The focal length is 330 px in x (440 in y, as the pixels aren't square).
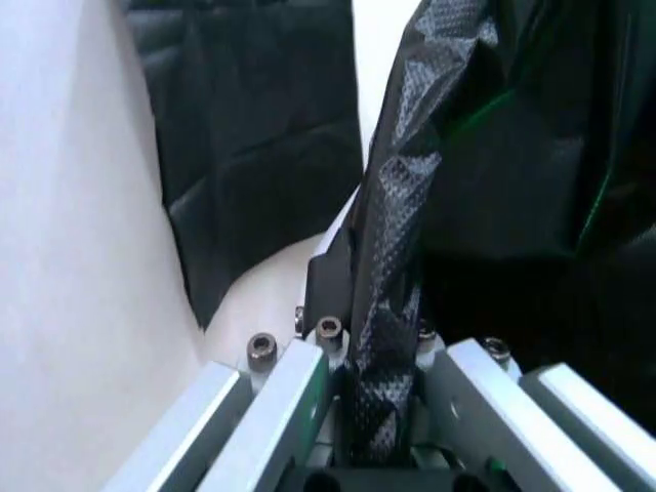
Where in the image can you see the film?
(493, 153)

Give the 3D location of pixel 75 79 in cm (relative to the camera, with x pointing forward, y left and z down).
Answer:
(28.7, 21.9, -11.1)

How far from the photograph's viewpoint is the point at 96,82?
298mm

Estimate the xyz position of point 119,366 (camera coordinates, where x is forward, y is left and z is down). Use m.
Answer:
(0.356, 0.222, 0.095)

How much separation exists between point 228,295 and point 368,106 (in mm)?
320

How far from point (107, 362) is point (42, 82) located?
206 mm

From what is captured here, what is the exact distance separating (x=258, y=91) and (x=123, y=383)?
0.287 meters

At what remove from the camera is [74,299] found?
0.315m

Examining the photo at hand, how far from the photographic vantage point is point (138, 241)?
0.348 metres

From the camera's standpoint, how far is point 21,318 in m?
0.290

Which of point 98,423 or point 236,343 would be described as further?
point 236,343

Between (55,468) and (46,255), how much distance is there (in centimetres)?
16.6

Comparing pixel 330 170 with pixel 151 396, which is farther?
pixel 330 170

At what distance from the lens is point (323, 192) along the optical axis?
0.466 m

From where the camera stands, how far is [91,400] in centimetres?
34.2

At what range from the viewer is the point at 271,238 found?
1.457 ft

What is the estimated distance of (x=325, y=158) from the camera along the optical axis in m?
0.456

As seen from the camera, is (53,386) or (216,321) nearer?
(53,386)
